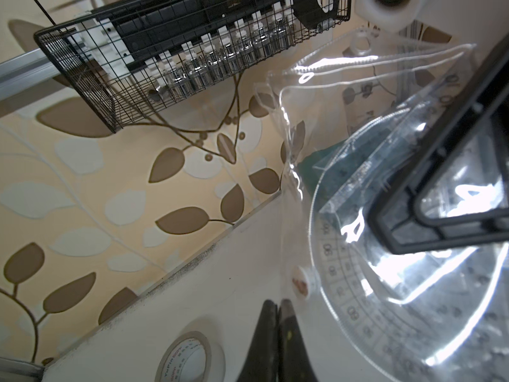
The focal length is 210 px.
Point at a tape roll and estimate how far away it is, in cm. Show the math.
Position in the image: (192, 361)
Opposite edges: (163, 356), (224, 356)
Size in pixels = 224 − 163 = 61 px
Actual size ≈ 9.8 cm
Depth = focal length × actual size ÷ size in pixels = 210 × 9.8 ÷ 61 = 33.7 cm
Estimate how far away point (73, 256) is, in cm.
42.6
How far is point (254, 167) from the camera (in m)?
0.55
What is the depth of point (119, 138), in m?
0.38
